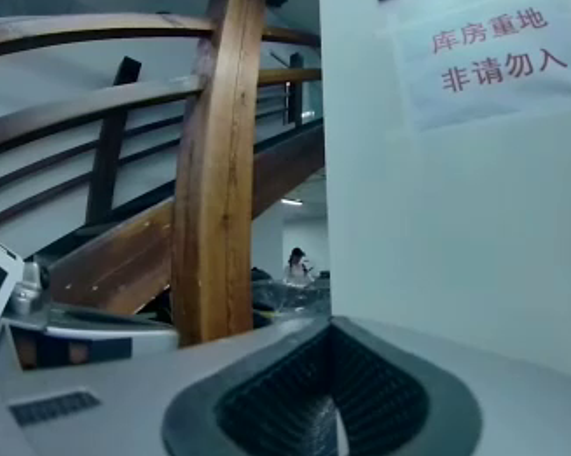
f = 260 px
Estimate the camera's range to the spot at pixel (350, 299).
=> 396 mm.
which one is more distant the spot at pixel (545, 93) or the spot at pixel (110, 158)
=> The spot at pixel (110, 158).
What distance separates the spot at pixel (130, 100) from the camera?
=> 508 mm.
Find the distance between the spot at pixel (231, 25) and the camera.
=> 646 mm.
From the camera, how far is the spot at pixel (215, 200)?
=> 616 mm.
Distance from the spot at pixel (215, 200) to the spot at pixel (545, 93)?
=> 647 mm.
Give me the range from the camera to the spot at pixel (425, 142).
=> 323 mm.
